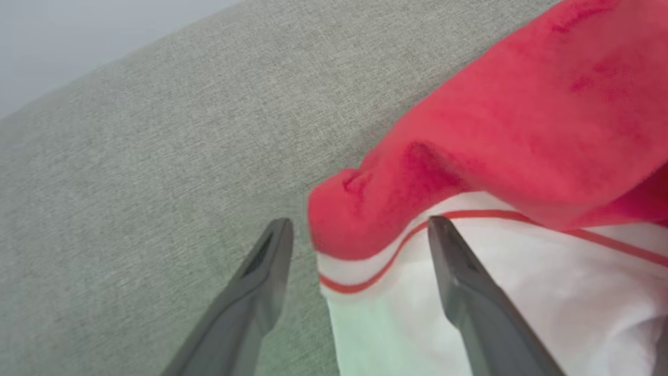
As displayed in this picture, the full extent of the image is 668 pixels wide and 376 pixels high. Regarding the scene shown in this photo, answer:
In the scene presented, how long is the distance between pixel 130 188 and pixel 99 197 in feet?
0.053

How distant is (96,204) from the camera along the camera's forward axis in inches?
7.34

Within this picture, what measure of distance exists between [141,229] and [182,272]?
0.111 feet

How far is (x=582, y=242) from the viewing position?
12.0 centimetres

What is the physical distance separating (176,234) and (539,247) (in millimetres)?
163

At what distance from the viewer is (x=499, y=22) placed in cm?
17.2

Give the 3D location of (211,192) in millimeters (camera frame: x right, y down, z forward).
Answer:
(-62, 2, 180)

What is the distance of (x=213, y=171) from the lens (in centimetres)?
18.4

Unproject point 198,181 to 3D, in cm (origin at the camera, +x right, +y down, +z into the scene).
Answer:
(-7.0, -0.3, 18.4)

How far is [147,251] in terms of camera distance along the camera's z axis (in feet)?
0.570

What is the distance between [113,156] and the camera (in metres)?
0.195

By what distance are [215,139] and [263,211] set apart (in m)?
0.052

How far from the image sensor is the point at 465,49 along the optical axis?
0.171 metres

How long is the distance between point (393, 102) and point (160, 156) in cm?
12.8

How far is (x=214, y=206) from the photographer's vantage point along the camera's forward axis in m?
0.177

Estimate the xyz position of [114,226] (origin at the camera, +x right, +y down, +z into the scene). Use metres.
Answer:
(-0.110, 0.019, 0.181)

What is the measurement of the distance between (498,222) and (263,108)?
0.131 meters

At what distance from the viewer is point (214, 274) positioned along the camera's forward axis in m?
0.163
